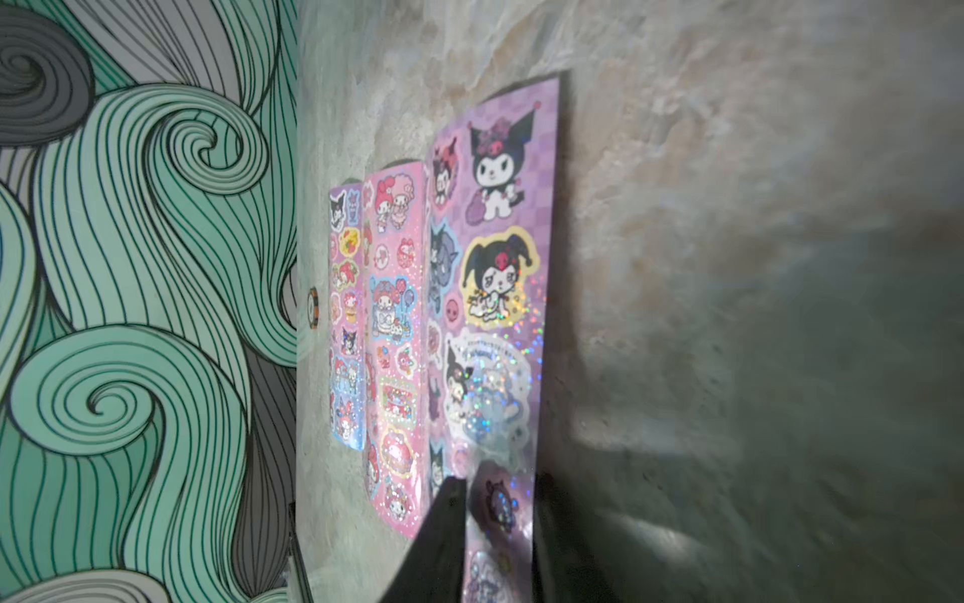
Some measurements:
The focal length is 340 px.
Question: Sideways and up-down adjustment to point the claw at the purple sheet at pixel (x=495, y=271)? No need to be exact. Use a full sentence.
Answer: Lining the jaws up with the purple sheet at pixel (x=495, y=271) requires a translation of 0 inches to the right and 2 inches up.

